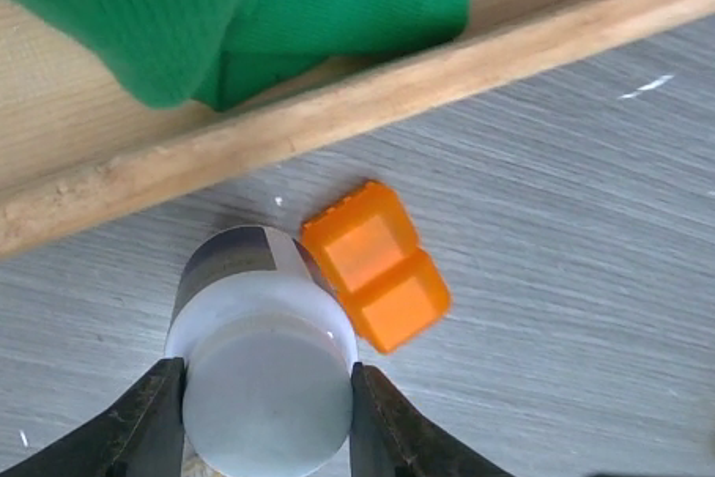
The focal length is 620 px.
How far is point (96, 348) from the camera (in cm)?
24.1
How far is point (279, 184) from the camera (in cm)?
23.5
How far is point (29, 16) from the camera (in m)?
0.199
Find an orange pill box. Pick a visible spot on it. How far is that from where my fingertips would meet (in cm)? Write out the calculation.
Where the fingertips would meet: at (261, 375), depth ≈ 14.9 cm
Orange pill box: at (391, 290), depth ≈ 23.0 cm
Ahead = object depth - fingertip depth = 23.0 - 14.9 = 8.1 cm
Right of the fingertips ≈ 4.7 cm
Down from the fingertips ≈ -2.2 cm
Distance = sqrt(ahead^2 + right^2 + down^2) = sqrt(8.1^2 + 4.7^2 + (-2.2)^2) = 9.6 cm
